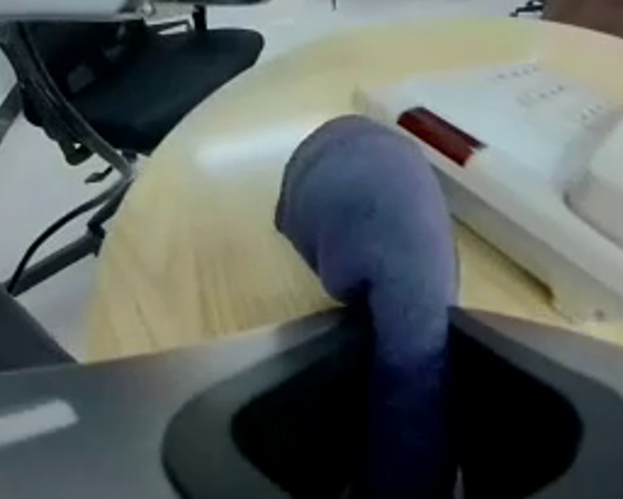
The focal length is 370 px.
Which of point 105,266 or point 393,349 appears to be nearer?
point 393,349

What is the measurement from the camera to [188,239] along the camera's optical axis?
21.1 cm

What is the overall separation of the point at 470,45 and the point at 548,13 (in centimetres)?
80.6

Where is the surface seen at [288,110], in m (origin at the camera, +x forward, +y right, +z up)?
(0.270, -0.021, 0.103)

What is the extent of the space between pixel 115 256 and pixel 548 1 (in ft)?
3.780

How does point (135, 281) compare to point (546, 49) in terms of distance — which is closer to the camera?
point (135, 281)

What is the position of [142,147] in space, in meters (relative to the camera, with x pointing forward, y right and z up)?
(0.740, -0.353, 0.188)

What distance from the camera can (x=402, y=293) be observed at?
94 mm

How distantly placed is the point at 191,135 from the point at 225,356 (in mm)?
219

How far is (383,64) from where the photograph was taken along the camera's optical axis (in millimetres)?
296

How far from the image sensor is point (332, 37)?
1.109ft

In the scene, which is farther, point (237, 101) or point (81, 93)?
point (81, 93)

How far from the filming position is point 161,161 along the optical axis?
0.254 meters

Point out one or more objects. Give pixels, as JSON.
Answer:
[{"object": "cloth", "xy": [375, 237]}, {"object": "phone", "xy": [575, 164]}]

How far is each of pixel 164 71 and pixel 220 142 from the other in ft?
2.497

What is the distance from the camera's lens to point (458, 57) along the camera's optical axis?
292mm

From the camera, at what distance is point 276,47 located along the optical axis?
1.858 m

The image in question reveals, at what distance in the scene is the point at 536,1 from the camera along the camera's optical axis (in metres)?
1.772
